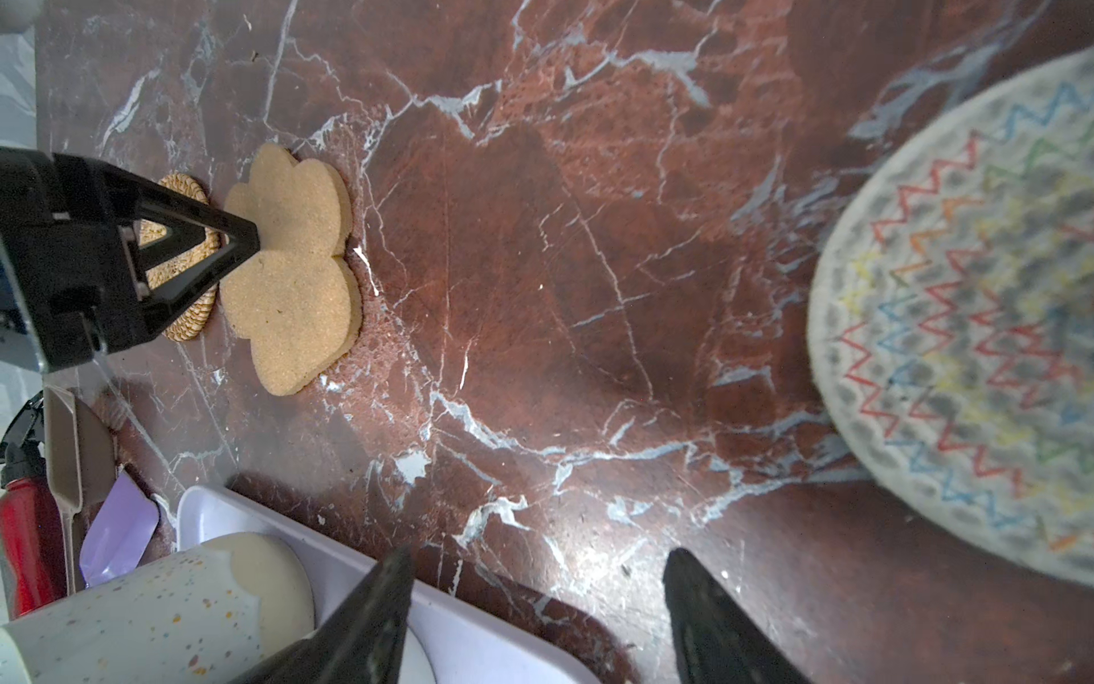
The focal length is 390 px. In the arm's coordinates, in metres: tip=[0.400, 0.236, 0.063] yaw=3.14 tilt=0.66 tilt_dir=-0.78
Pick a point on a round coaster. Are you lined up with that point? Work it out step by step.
Round coaster: pixel (951, 300)
Going straight down, the gripper lands at: (595, 490)
Error right in the image ≈ 0.090 m
Error up in the image ≈ 0.060 m
Image right, in the arm's axes = (cos(yaw), sin(yaw)) = (cos(3.14), sin(3.14)) = (-1.000, 0.002)
Image up, in the arm's axes = (-sin(yaw), cos(yaw)) = (-0.002, -1.000)
Move = error right × image right + error up × image up = 0.090 × (-1.000, 0.002) + 0.060 × (-0.002, -1.000) = (-0.090, -0.060) m
New position = tip + move = (0.400, 0.236) + (-0.090, -0.060) = (0.310, 0.176) m
Length of the move = √((-0.090)² + (-0.060)²) = 0.108 m
Lined up (within 0.02 m)? 0.108 ≥ 0.02, so no
